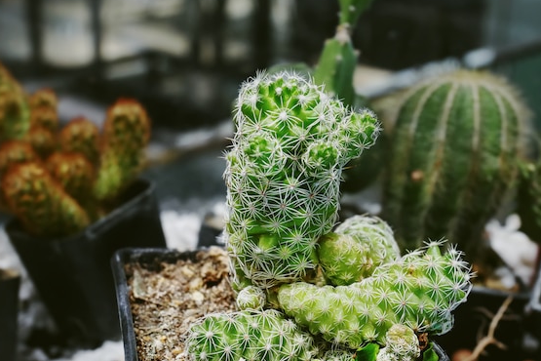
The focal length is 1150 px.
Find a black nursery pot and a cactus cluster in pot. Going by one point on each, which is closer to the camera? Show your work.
Black nursery pot: at (90, 265), depth ≈ 41.3 cm
Cactus cluster in pot: at (312, 252), depth ≈ 31.1 cm
Comparison: 31.1 < 41.3
Closer: cactus cluster in pot
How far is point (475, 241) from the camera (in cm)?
45.2
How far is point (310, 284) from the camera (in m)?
0.312
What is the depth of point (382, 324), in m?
0.301
